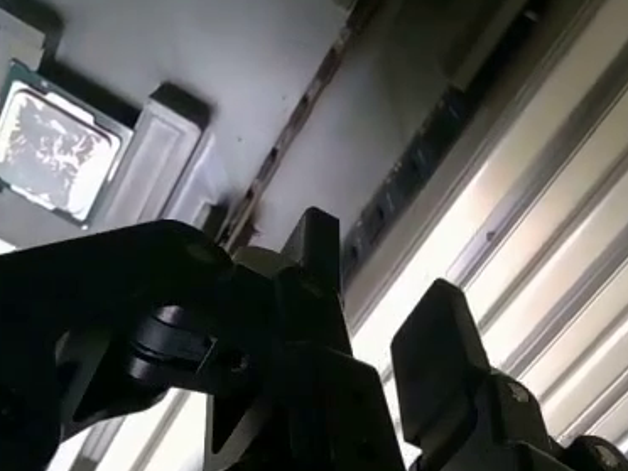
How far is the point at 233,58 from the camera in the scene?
0.648 feet

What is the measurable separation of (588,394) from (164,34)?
0.631 ft

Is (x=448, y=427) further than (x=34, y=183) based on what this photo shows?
No

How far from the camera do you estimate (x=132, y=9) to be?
0.638ft

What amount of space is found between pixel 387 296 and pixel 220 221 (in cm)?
6.3

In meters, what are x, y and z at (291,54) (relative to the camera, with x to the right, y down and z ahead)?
(-0.006, -0.051, 0.196)

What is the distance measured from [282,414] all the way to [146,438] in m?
0.20

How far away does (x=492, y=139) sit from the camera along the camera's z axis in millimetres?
206

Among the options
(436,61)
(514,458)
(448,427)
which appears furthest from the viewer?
(436,61)

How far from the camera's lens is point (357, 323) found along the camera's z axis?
23.7 cm

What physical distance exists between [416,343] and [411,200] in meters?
0.07

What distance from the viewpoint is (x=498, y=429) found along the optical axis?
10.2cm

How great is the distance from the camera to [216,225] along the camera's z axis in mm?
217

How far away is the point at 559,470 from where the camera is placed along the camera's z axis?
0.09m

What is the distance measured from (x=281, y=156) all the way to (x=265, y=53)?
3.0 centimetres

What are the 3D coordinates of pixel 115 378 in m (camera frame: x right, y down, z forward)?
(-0.028, 0.020, 0.095)

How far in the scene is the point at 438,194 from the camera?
214 millimetres

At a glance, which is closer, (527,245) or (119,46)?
(119,46)

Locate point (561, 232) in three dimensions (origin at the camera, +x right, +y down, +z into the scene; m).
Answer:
(0.082, -0.001, 0.217)

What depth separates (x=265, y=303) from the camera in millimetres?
110

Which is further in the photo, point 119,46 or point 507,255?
point 507,255

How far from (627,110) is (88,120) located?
6.25 inches

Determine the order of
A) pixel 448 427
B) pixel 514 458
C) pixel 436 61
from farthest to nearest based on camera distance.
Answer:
pixel 436 61 > pixel 448 427 > pixel 514 458
